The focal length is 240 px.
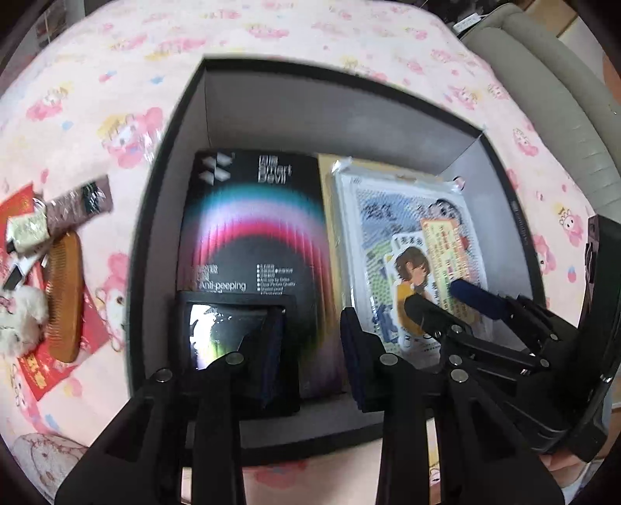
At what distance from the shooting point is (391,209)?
0.20m

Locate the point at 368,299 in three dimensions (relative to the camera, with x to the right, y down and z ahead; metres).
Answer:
(0.044, 0.034, 0.169)

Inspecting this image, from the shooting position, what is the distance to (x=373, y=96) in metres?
0.17

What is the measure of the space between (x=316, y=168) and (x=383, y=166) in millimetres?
90

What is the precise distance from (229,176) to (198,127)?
49 millimetres

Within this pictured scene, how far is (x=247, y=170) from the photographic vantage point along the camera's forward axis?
0.17 m

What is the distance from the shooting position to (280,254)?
15.8 centimetres

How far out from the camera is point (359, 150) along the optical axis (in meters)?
0.23

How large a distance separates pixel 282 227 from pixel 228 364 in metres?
0.11

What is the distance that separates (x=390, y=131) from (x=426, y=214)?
92 millimetres

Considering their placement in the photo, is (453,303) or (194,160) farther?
(453,303)

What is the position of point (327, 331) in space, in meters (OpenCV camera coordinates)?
(0.013, 0.051, 0.151)

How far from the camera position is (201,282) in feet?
0.46

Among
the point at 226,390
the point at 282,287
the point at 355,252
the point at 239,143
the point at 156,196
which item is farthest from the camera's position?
the point at 239,143

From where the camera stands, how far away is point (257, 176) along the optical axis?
0.17m

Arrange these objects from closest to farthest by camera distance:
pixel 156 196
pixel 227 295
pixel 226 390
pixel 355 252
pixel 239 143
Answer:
pixel 226 390
pixel 156 196
pixel 227 295
pixel 355 252
pixel 239 143

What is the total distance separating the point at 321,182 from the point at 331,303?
0.10 meters

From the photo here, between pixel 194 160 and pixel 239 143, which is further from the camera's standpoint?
pixel 239 143

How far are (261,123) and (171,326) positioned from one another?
0.596 ft

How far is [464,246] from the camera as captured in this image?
8.30 inches

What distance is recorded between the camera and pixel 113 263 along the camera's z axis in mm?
151

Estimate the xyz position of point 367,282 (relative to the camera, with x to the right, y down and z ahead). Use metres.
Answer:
(0.044, 0.022, 0.173)

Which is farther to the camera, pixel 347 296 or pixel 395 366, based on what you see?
pixel 347 296
